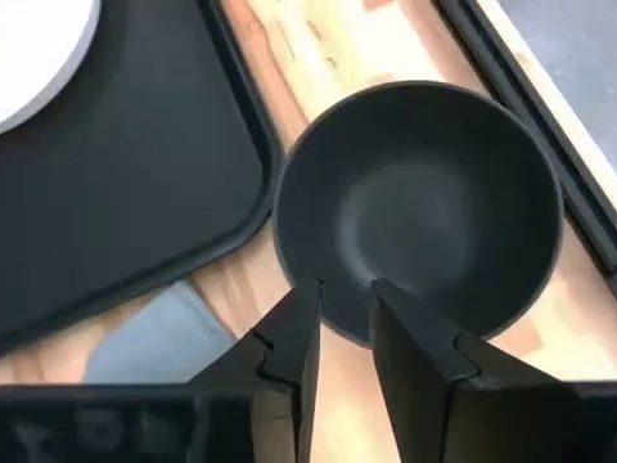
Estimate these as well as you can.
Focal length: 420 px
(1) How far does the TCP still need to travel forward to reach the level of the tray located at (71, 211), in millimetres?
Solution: 229 millimetres
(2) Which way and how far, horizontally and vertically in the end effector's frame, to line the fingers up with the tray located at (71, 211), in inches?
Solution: left 8.3 inches / down 1.9 inches
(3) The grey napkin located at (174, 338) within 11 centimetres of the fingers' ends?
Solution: no
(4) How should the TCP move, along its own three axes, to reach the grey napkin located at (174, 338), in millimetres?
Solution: left 109 millimetres / down 118 millimetres / forward 153 millimetres
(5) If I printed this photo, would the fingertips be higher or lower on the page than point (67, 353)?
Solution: higher
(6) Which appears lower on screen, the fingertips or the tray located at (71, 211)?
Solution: the fingertips
